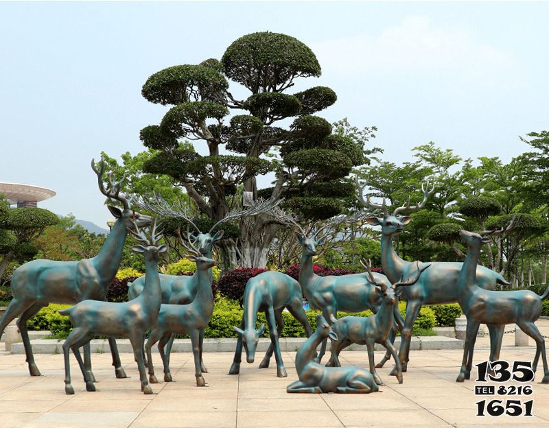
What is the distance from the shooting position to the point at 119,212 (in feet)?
29.5

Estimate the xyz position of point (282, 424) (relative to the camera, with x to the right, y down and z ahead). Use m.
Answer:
(0.08, 2.08, 5.82)

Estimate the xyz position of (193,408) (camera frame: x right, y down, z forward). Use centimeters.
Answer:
(-91, 219, 661)

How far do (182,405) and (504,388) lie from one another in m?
3.98

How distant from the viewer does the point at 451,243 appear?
2714 centimetres

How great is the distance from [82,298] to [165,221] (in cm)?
1411

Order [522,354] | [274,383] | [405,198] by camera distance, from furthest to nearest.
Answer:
[405,198] → [522,354] → [274,383]

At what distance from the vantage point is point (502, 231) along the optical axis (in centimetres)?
842

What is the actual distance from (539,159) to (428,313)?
14.7 metres

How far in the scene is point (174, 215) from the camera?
23422mm

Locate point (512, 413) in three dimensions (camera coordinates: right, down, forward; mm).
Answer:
(2513, 2107, 6211)

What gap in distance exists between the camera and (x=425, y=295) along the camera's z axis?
9445 millimetres

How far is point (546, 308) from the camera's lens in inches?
964

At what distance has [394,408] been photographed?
6.56m

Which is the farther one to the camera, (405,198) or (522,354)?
(405,198)

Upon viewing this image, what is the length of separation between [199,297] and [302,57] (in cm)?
1802

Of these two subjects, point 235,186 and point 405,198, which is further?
point 405,198

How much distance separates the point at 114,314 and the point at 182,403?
1536 mm

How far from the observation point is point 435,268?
9.48 meters

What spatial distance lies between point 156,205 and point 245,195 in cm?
376

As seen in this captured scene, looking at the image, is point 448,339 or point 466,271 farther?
point 448,339

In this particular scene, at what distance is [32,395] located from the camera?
7.59 m

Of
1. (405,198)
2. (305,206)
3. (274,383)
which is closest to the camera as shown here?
(274,383)
